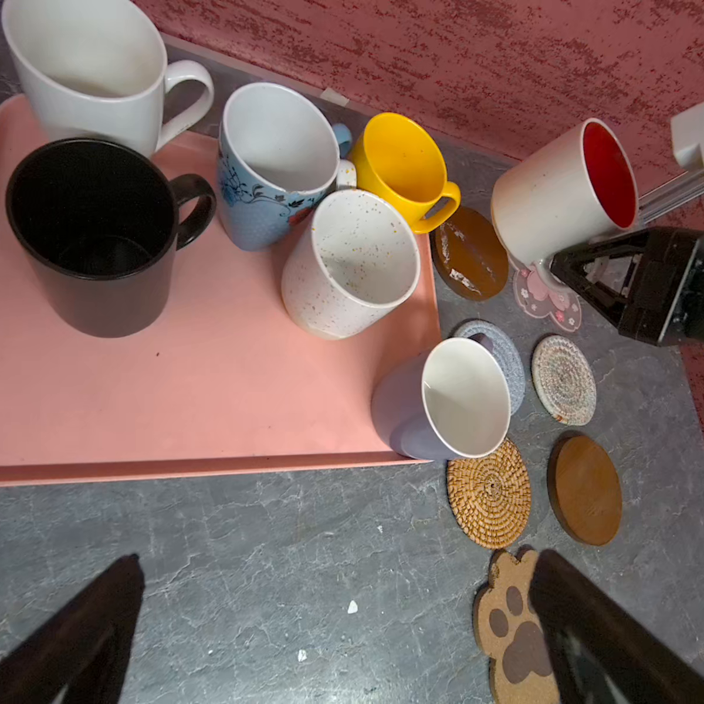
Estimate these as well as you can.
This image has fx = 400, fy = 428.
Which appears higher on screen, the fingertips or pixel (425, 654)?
the fingertips
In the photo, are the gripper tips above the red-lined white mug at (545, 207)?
no
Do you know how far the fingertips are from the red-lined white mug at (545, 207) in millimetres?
roughly 306 millimeters
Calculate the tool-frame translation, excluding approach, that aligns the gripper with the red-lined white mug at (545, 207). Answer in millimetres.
164 millimeters right and 42 millimeters up
